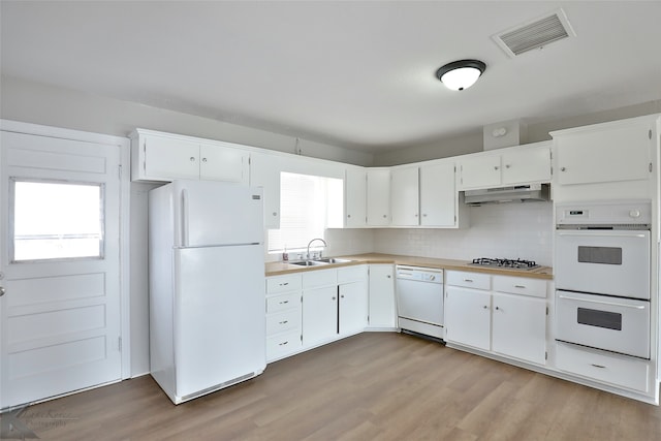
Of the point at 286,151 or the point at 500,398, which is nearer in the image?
the point at 500,398

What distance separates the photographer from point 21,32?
2002mm

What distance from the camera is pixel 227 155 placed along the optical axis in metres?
3.38

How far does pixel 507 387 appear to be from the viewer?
2.89 metres

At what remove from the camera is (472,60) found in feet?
7.63

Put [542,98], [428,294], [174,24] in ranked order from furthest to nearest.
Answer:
[428,294] > [542,98] > [174,24]

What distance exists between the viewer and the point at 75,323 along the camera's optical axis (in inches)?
111

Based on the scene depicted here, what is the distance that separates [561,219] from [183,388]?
11.3ft

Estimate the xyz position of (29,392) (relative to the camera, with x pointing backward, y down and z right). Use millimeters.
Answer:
(-2605, 1312, -2289)

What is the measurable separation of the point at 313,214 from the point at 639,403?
3647mm

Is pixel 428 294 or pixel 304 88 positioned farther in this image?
pixel 428 294

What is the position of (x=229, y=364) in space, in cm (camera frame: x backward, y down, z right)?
(-288, 121, -85)

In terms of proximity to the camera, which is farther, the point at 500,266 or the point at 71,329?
the point at 500,266

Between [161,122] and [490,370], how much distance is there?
12.8 feet

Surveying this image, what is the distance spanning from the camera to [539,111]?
11.0 feet

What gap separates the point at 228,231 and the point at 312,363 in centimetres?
158

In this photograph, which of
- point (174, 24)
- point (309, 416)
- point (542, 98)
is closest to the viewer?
point (174, 24)

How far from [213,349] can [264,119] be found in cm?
230

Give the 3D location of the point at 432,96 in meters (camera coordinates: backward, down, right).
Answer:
(-3.01, -1.09, 0.89)

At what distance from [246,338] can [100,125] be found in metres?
2.22

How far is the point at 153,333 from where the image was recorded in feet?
10.0

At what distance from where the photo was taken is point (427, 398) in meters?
2.72

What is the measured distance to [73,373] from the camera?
2795 mm
